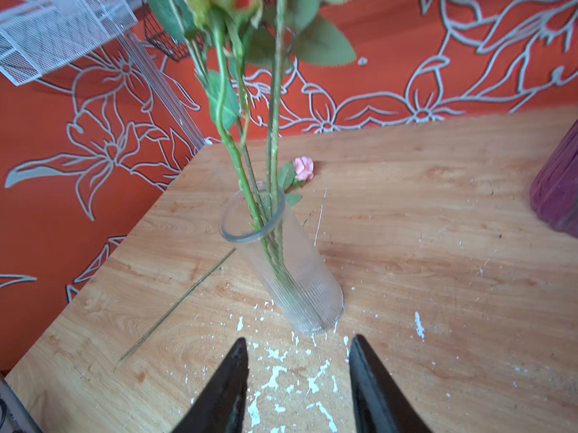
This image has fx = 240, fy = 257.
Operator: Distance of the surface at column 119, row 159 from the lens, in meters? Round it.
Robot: It's roughly 0.71 m from the lens.
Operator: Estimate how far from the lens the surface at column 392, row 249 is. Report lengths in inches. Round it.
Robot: Its depth is about 14 in.
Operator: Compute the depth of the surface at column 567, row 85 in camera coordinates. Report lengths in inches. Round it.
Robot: It's about 16 in away.
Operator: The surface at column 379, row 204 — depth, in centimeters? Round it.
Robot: The camera is 43 cm from the surface at column 379, row 204.
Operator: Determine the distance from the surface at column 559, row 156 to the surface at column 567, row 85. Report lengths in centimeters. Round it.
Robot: Straight line: 27 cm.
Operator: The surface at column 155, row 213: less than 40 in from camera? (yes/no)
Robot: Yes
